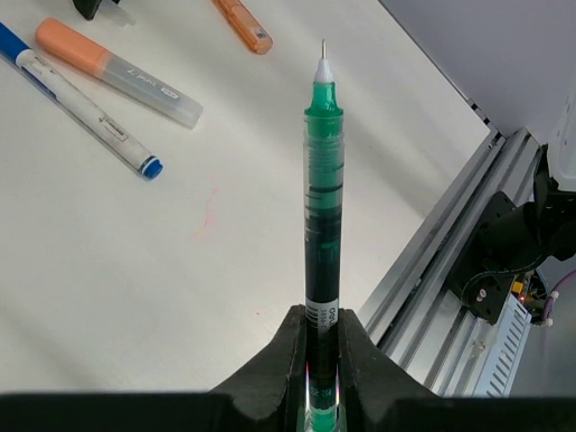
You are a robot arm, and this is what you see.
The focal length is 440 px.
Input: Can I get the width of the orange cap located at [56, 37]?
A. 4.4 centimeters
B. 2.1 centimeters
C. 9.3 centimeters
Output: B
